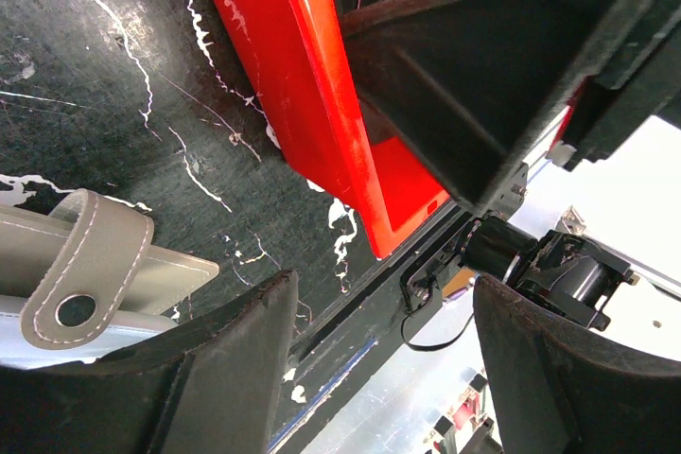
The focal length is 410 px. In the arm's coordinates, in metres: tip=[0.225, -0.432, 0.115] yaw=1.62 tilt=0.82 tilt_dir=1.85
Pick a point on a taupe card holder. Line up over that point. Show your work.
Taupe card holder: at (80, 264)
Spot straight below the gripper: (240, 175)
Gap right in the picture: about -0.074 m
Gap up in the picture: about 0.034 m, ignoring height (the point only appears below the landing spot because of the viewpoint)
Picture right, in the arm's axes = (cos(yaw), sin(yaw)) = (cos(1.62), sin(1.62)) = (-0.049, 0.999)
Picture up, in the arm's axes = (-sin(yaw), cos(yaw)) = (-0.999, -0.049)
Move = gap right * picture right + gap up * picture up = -0.074 * (-0.049, 0.999) + 0.034 * (-0.999, -0.049) = (-0.030, -0.076) m
Target = tip + move = (0.225, -0.432) + (-0.030, -0.076) = (0.195, -0.508) m
Distance to move = sqrt((-0.030)^2 + (-0.076)^2) = 0.082 m
Lined up already (within 0.02 m)? 0.082 >= 0.02, so no
